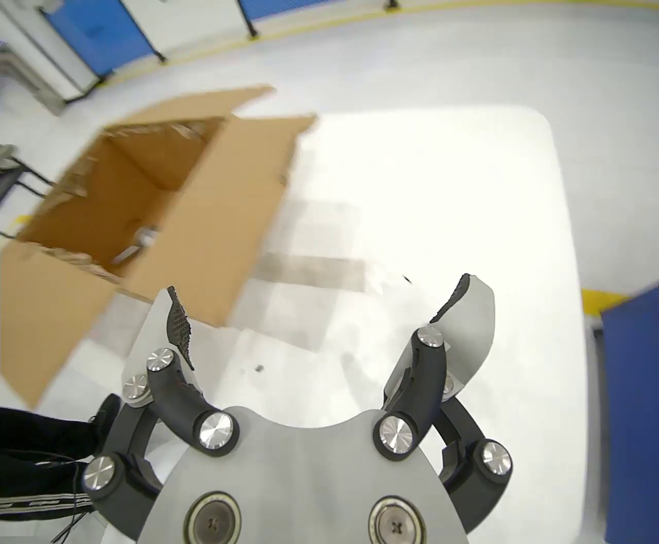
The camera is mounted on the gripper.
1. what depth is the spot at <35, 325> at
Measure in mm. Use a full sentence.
The spot at <35, 325> sits 241 millimetres from the camera.
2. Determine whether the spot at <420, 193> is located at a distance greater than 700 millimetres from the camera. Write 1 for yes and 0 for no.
0
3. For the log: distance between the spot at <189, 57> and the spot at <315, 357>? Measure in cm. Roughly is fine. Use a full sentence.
distance from the spot at <189, 57> to the spot at <315, 357> is roughly 377 centimetres
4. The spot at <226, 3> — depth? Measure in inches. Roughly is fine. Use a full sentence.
In this image, the depth of the spot at <226, 3> is roughly 90 inches.
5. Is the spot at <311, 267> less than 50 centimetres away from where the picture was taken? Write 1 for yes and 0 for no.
1
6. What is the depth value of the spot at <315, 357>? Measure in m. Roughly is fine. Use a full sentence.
The camera is separated from the spot at <315, 357> by 0.31 metres.
